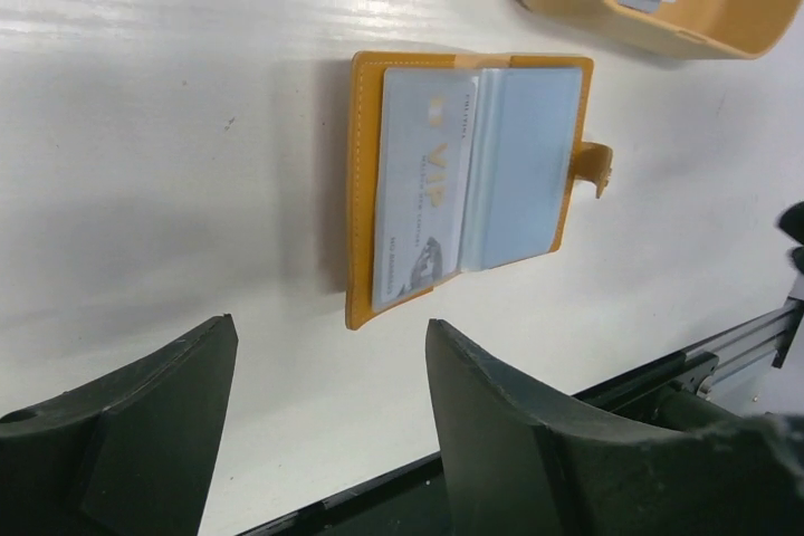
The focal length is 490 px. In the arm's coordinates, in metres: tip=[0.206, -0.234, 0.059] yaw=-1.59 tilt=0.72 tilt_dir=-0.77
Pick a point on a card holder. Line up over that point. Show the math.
Card holder: at (470, 179)
Spot straight below the gripper: (266, 270)
Error right in the image ~ 0.096 m
Error up in the image ~ 0.029 m
Image right, in the arm's axes = (cos(yaw), sin(yaw)) = (cos(-1.59), sin(-1.59)) = (-0.019, -1.000)
Image up, in the arm's axes = (-sin(yaw), cos(yaw)) = (1.000, -0.019)
Move = error right * image right + error up * image up = 0.096 * (-0.019, -1.000) + 0.029 * (1.000, -0.019) = (0.027, -0.097) m
Target = tip + move = (0.206, -0.234) + (0.027, -0.097) = (0.233, -0.331) m
Length of the move = sqrt(0.027**2 + (-0.097)**2) = 0.101 m
Lined up already (within 0.02 m)? 0.101 >= 0.02, so no
